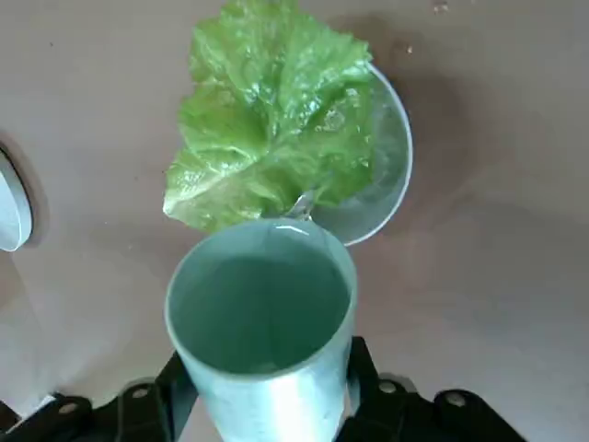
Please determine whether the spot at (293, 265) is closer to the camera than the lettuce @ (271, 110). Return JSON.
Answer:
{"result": true}
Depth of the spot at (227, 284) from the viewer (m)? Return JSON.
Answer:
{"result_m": 0.155}
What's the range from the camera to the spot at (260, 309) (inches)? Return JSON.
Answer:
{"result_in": 6.7}
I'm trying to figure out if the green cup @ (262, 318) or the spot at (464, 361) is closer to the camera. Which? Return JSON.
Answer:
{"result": "green cup @ (262, 318)"}
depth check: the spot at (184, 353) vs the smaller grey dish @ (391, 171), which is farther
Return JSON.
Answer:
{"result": "smaller grey dish @ (391, 171)"}
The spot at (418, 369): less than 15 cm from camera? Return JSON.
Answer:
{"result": false}
